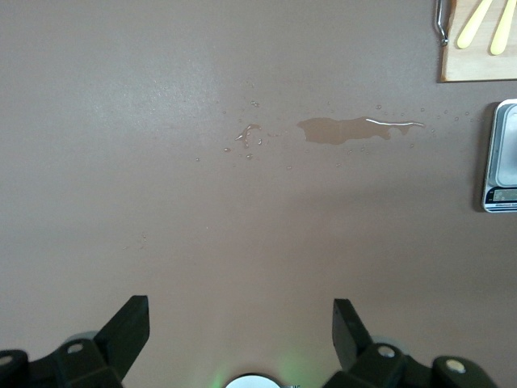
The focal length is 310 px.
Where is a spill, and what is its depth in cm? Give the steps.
Position in the image: (321, 129)
Edge pixels: (360, 117), (361, 138)
Apparent size = √((361 − 360)² + (138 − 117)²) = 21 px
Actual size ≈ 3.7 cm
Depth = focal length × actual size ÷ apparent size = 310 × 3.7 ÷ 21 = 54.6 cm
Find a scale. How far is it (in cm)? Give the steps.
Position in the image: (499, 194)
Edge pixels: (499, 104), (499, 212)
Apparent size = 212 − 104 = 108 px
Actual size ≈ 19.5 cm
Depth = focal length × actual size ÷ apparent size = 310 × 19.5 ÷ 108 = 56.0 cm
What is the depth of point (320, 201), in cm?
60.2
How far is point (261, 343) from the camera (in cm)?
68.1
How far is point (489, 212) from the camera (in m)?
0.60
